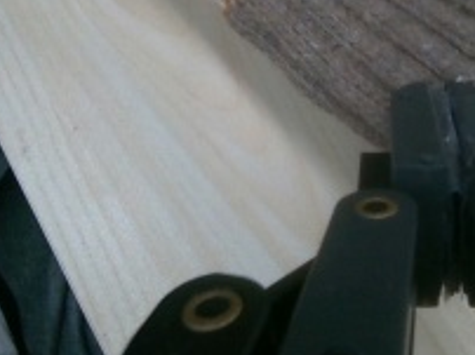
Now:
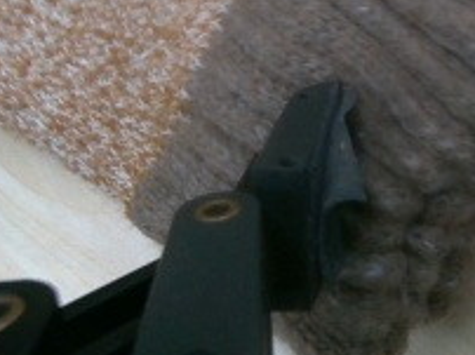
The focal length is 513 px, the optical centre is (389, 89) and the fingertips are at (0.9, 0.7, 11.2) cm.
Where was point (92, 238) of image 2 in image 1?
[172, 56]
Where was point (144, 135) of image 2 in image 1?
out of view
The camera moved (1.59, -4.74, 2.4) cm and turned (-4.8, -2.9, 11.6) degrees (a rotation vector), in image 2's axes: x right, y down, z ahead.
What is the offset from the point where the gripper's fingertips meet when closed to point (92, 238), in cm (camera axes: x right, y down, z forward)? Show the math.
In image 1: (172, 56)
Lens distortion: small
Without the rotation = (172, 56) rotated by (4.8, 2.9, -11.6) degrees = (194, 55)
Parallax in y = 55 - 238 = -183 px
Pixels from centre = 55 - 89 = -34 px
Depth = (focal length × move down - pixels from centre × move ahead) / parallax = (513 × (-4.74) - (-34) × 2.4) / (-183) = (-2431.62 - (-81.6)) / (-183) = -2350.02 / (-183) = 12.8 cm
Right of the camera = (x - centre x) × depth / focal length = (92 - 389) × 12.8 / 513 = -7.4 cm
Down from the camera = (y - centre y) × depth / focal length = (238 - 89) × 12.8 / 513 = 3.7 cm
Offset = (right, down, depth) - fingertips = (-7.4, 3.7, 12.8) - (0.9, 0.7, 11.2) = (-8.3, 3.0, 1.6) cm
Between the fingers? no
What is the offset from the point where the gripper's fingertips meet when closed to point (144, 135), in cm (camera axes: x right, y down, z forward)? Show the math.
In image 1: out of view, so can't triangulate
Depth ≈ 10.9 cm
Right of the camera = (x - centre x) × depth / focal length = (144 - 389) × 10.9 / 513 = -5.2 cm
Down from the camera = (y - centre y) × depth / focal length = (135 - 89) × 10.9 / 513 = 1.0 cm
Offset = (right, down, depth) - fingertips = (-5.2, 1.0, 10.9) - (0.9, 0.7, 11.2) = (-6.1, 0.3, -0.3) cm
Between the fingers? no
